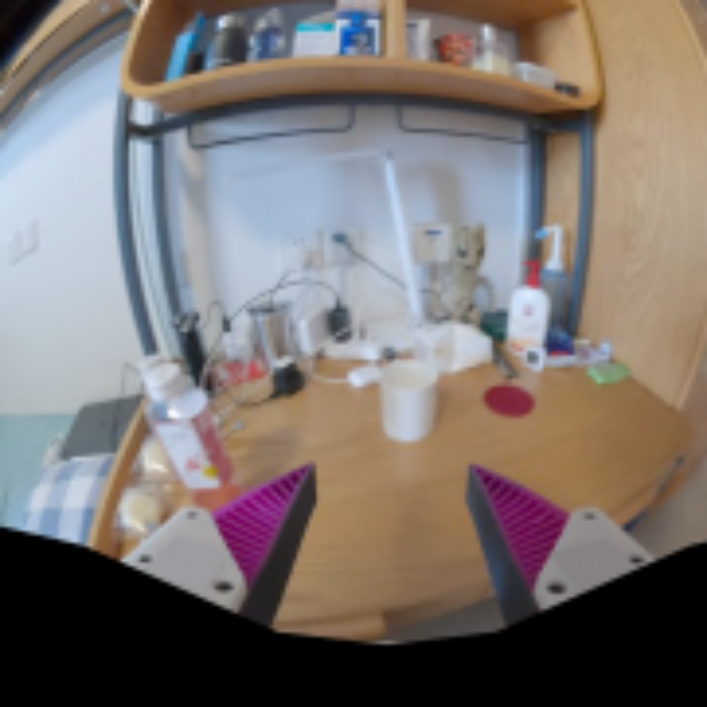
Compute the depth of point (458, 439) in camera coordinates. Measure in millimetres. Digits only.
447
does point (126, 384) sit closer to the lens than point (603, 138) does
No
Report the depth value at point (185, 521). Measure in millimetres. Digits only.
94
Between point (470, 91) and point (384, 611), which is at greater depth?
point (470, 91)
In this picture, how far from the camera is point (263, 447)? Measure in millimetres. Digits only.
464
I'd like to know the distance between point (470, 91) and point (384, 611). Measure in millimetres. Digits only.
718
